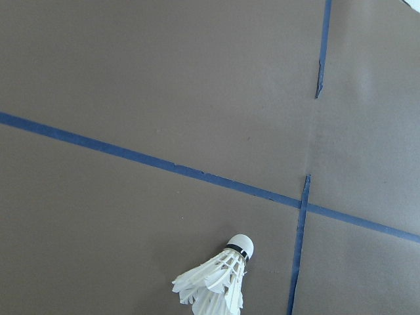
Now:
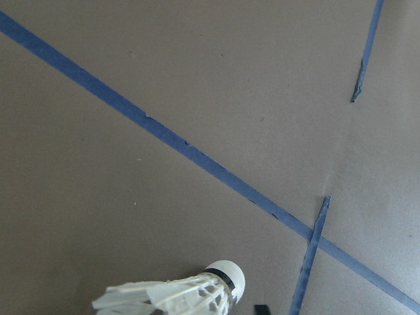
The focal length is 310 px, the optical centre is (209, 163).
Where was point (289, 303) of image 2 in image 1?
[292, 251]
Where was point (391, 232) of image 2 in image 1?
[366, 184]
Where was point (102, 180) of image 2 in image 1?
[161, 210]
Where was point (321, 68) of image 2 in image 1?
[285, 82]
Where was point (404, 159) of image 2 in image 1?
[370, 125]
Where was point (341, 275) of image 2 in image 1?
[328, 225]
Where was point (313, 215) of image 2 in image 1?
[299, 191]
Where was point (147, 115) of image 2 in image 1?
[175, 164]
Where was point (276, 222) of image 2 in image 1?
[273, 203]
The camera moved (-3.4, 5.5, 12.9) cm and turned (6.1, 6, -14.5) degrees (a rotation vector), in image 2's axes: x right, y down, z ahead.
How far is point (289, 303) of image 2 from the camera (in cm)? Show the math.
In image 1: (292, 251)
Lens distortion: small
Corrected for the turn = (292, 251) rotated by (-6.1, -6, 14.5) degrees = (232, 300)
Disparity in x = 232 - 289 = -57 px
Pixels from centre = 232 - 209 = 23 px
Depth = (focal length · move right - pixels from centre · move ahead) / disparity = (310 · (-3.4) - 23 · 12.9) / (-57) = (-1054 - 296.7) / (-57) = -1350.7 / (-57) = 23.7 cm
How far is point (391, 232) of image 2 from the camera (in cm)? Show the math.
In image 1: (366, 184)
Lens distortion: small
Corrected for the turn = (366, 184) rotated by (-6.1, -6, 14.5) degrees = (316, 249)
Disparity in x = 316 - 391 = -75 px
Pixels from centre = 316 - 209 = 107 px
Depth = (focal length · move right - pixels from centre · move ahead) / disparity = (310 · (-3.4) - 107 · 12.9) / (-75) = (-1054 - 1380.3) / (-75) = -2434.3 / (-75) = 32.5 cm
